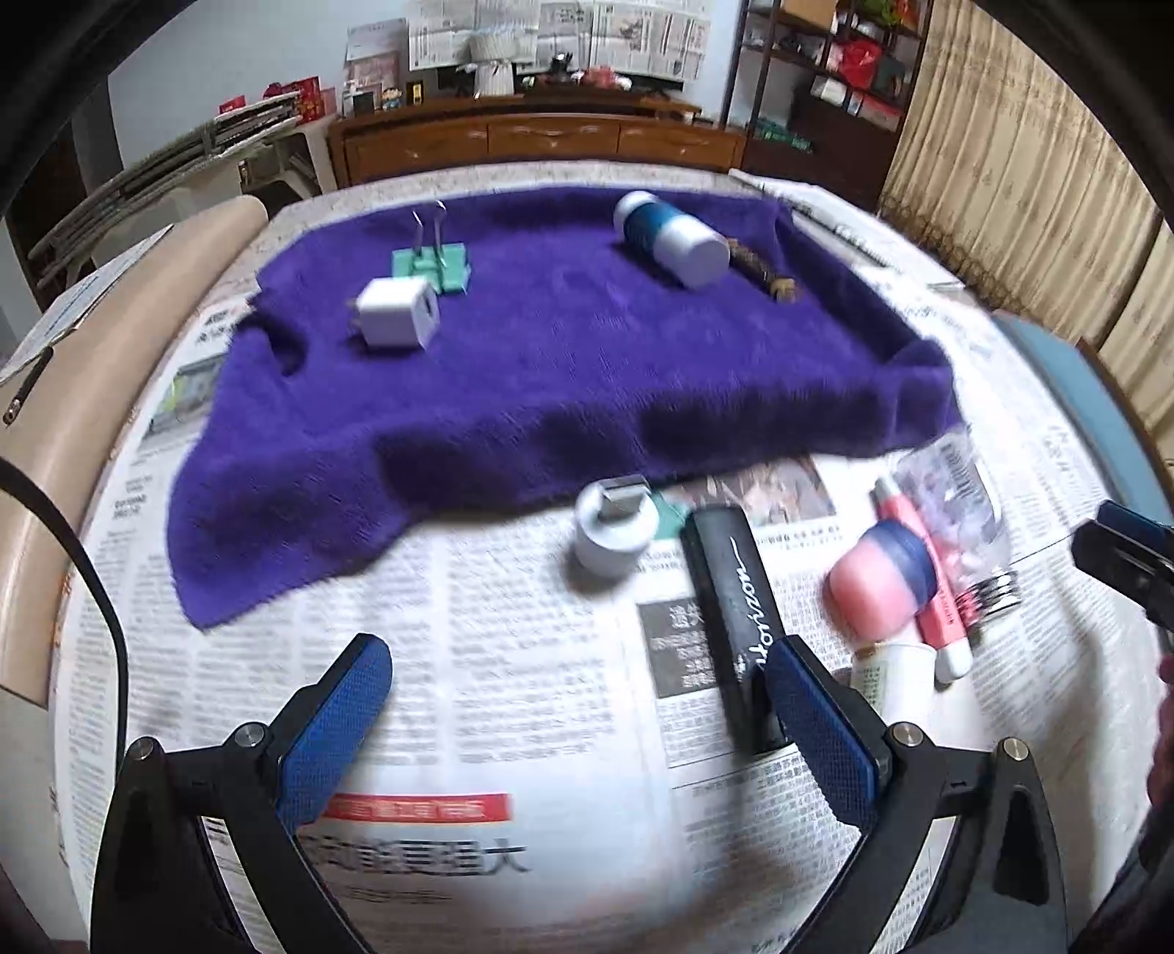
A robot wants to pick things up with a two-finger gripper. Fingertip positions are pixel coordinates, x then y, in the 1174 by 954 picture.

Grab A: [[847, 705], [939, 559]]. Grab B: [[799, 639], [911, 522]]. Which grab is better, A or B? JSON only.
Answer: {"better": "B", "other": "slips"}

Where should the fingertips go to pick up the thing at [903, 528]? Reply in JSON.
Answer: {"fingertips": [[812, 513], [935, 654]]}

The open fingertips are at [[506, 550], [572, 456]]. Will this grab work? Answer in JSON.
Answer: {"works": false, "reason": "misses"}

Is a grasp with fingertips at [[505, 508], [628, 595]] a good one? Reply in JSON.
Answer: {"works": false, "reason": "blocked"}

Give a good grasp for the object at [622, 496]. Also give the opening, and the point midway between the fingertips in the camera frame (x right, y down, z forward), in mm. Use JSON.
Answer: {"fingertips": [[507, 520], [715, 560]], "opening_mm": 65, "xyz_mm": [10, 9, 135]}

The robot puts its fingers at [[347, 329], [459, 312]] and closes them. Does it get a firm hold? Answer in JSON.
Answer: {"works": true}

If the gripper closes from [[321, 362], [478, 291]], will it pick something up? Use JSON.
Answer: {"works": true}

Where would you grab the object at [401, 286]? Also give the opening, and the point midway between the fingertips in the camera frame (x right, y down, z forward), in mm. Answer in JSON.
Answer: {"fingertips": [[351, 327], [453, 321]], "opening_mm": 53, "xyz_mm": [-85, -89, 188]}

